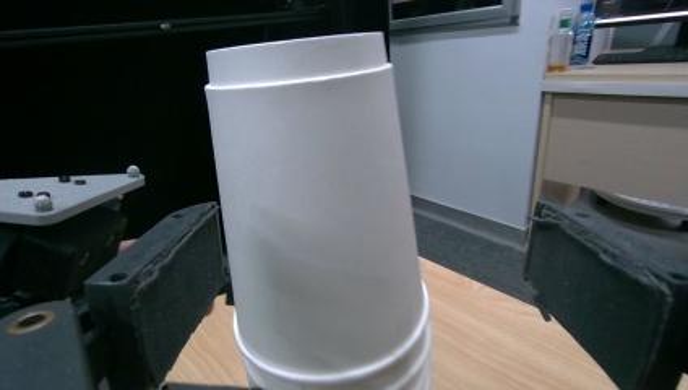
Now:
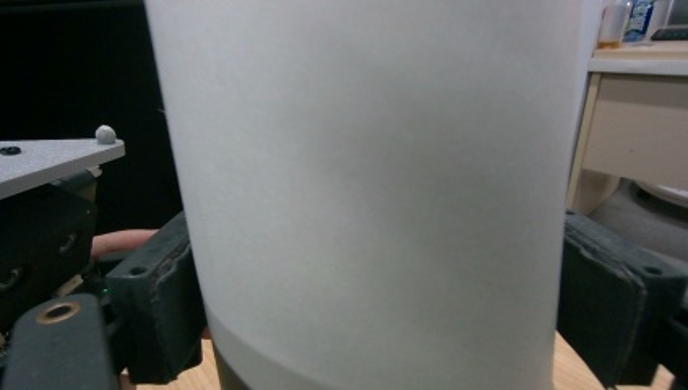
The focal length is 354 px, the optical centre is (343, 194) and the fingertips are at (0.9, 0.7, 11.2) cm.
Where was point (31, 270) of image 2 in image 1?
[93, 254]
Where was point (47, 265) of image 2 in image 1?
[100, 253]
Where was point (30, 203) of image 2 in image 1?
[88, 214]
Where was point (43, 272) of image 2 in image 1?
[98, 256]
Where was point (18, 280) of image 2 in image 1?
[88, 259]
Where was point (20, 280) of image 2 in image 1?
[88, 259]
